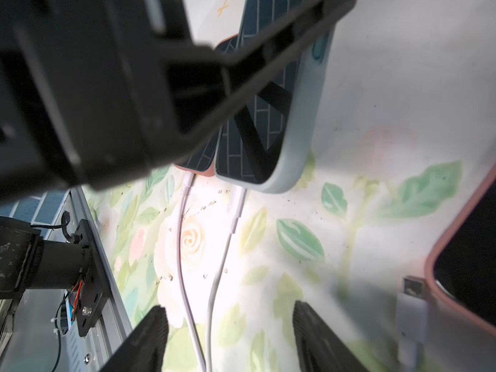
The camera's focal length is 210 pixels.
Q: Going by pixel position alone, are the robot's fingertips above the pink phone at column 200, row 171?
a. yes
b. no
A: b
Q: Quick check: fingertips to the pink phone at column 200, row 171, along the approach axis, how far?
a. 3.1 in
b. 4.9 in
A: b
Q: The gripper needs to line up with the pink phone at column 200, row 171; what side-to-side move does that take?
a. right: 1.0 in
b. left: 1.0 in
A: b
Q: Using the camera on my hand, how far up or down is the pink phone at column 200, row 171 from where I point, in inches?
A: up: 0.6 in
